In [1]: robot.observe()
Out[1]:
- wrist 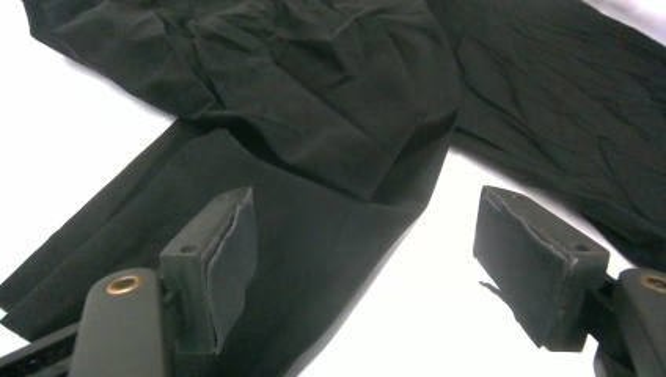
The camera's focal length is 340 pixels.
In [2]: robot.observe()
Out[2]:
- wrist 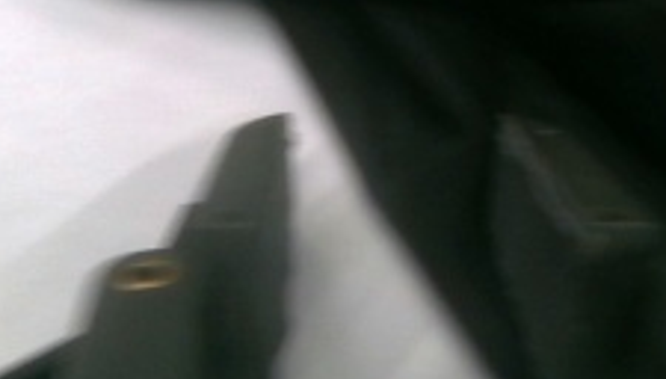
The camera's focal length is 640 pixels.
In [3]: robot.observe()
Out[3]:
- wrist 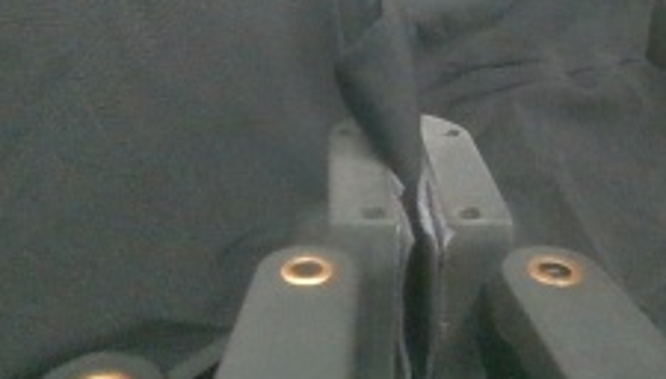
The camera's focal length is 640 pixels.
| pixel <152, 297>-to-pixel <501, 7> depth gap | 8.5 centimetres |
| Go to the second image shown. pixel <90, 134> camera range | 10.3 centimetres |
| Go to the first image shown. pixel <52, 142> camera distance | 16.4 centimetres |
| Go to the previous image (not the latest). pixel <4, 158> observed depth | 10.1 centimetres |
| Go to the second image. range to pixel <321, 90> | 12.3 centimetres |
